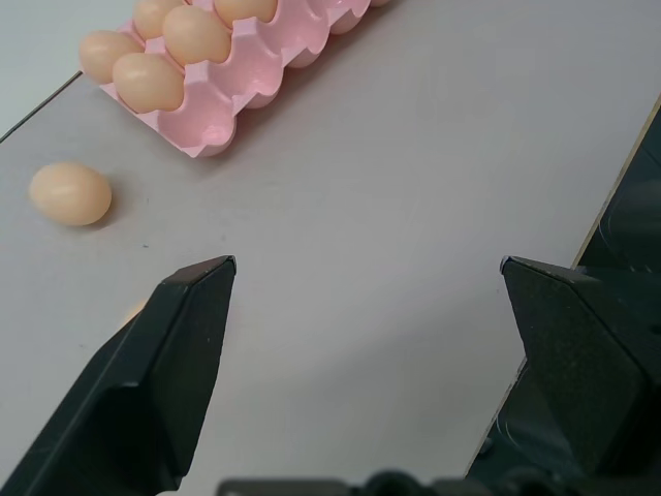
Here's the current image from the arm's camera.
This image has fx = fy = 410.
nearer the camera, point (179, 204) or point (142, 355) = Point (142, 355).
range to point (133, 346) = 6 centimeters.
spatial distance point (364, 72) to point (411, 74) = 3 centimeters.
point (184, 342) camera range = 7 centimeters.
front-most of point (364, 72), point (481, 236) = Point (481, 236).
